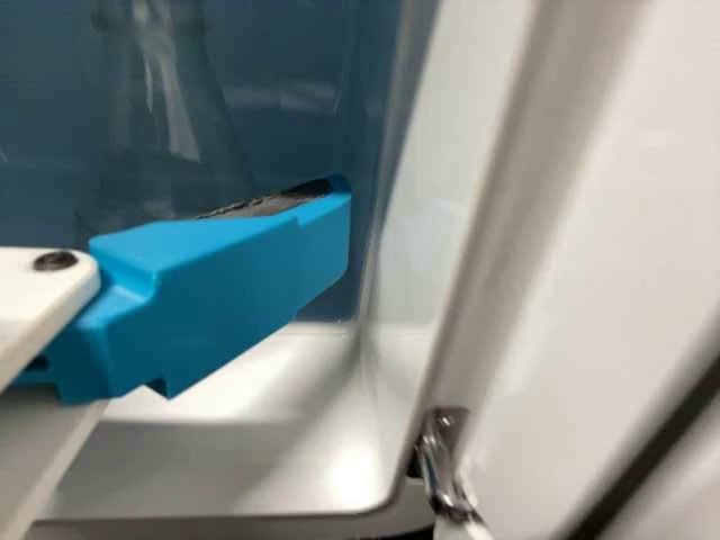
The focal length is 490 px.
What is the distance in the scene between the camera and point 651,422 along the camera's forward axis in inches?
3.04

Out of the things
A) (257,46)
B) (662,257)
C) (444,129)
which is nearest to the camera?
(662,257)

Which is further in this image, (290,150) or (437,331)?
(290,150)

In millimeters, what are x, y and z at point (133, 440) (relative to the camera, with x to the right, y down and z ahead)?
(-73, 56, 164)

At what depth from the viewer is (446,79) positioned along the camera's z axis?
0.110m

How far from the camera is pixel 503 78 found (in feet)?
0.267

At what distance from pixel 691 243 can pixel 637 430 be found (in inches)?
1.26

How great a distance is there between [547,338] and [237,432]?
11.6 centimetres

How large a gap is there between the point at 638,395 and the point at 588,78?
5.0 cm

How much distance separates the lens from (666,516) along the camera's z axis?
7.9 centimetres

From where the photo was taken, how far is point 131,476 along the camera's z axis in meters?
0.154

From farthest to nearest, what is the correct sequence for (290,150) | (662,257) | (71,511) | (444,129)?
(290,150), (71,511), (444,129), (662,257)

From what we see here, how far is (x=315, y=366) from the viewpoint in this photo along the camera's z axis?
19.6 cm

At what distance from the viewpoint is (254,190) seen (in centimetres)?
30.0

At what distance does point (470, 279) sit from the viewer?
102mm

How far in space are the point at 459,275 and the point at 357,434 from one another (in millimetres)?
93

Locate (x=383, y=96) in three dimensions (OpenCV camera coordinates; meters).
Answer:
(0.010, -0.063, 0.178)

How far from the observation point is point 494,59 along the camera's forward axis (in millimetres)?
85

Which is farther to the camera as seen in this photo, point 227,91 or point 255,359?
point 227,91

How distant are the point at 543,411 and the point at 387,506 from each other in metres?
0.078

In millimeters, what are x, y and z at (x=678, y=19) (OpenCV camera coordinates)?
(42, -33, 65)

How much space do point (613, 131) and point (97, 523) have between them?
0.540 ft

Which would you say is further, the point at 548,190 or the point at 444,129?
the point at 444,129
